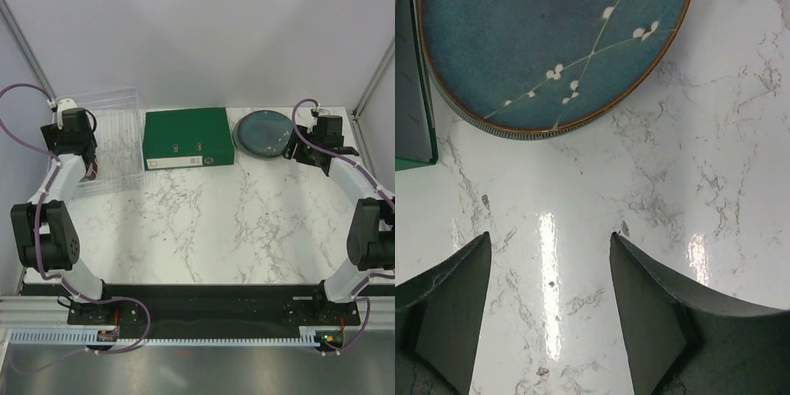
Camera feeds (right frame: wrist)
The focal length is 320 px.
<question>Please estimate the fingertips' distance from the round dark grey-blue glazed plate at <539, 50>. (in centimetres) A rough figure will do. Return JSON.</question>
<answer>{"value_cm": 17}</answer>
